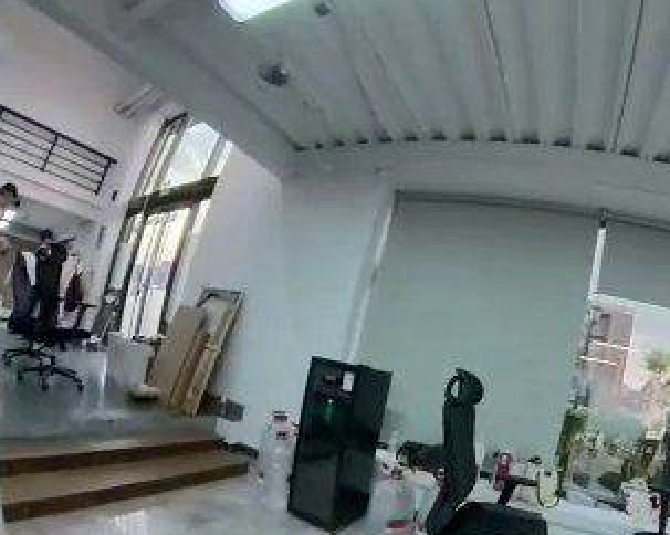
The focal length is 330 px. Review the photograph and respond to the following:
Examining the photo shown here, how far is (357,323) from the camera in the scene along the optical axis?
285.4 cm

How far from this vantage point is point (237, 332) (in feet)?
11.428

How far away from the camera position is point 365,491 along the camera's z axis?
1.988m

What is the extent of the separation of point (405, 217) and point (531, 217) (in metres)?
1.083

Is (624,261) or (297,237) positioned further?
(297,237)

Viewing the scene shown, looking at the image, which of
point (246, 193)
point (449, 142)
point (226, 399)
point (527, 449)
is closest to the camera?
point (527, 449)

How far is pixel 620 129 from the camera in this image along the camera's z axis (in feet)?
5.707

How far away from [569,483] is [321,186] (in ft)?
11.134

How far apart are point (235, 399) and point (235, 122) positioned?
2457mm

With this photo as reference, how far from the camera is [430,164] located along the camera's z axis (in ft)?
8.991

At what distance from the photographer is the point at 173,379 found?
336.1 cm

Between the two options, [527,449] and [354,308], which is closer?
[527,449]

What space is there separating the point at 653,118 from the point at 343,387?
2569 mm

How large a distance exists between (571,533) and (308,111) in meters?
3.822

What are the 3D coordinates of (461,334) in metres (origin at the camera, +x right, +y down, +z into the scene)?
(0.921, 0.479, 2.377)

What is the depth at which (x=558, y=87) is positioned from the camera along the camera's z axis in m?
1.767

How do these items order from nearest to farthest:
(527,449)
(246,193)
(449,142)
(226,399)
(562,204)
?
(527,449)
(562,204)
(449,142)
(226,399)
(246,193)

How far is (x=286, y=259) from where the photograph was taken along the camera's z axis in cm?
340.8

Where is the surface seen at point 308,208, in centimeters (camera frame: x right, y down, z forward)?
(-25.6, -55.3, 347.3)

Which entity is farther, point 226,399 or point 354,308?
point 226,399

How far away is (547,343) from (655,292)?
92.8 centimetres

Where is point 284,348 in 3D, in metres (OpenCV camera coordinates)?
(-0.470, 0.690, 3.082)

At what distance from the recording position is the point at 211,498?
2.024 m
